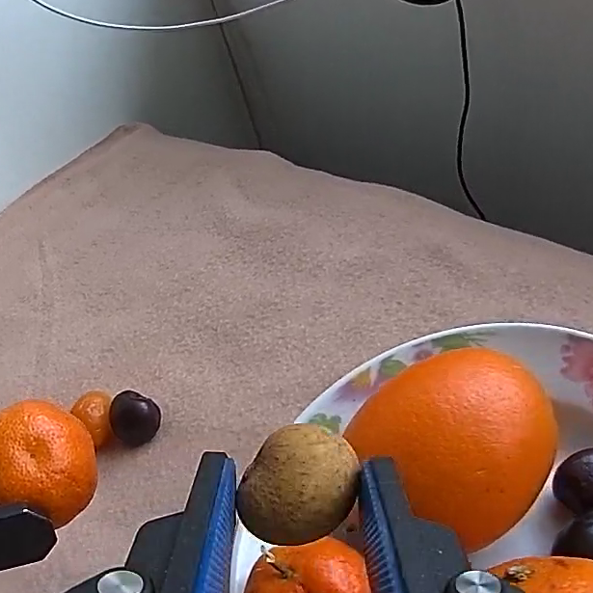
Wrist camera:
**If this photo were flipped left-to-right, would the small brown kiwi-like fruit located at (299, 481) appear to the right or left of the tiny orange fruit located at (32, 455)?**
left

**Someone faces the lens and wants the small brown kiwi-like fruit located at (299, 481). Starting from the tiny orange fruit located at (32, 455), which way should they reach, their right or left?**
left

